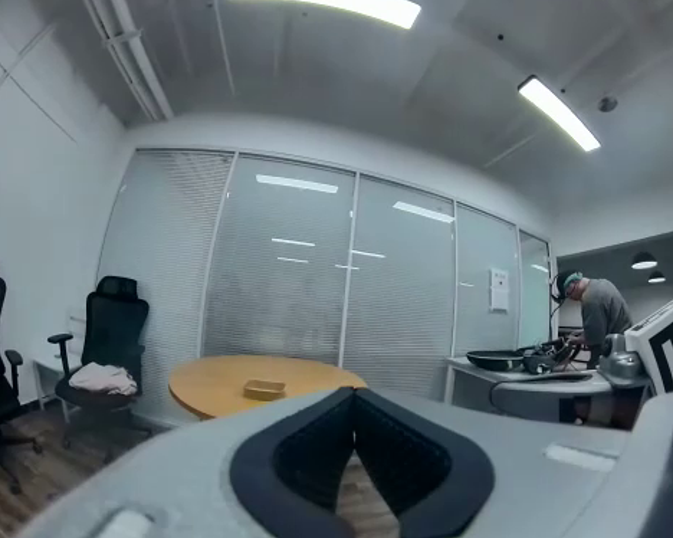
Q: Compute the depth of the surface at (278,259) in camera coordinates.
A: 1.72 metres.
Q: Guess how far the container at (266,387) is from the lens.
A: 0.83 metres.
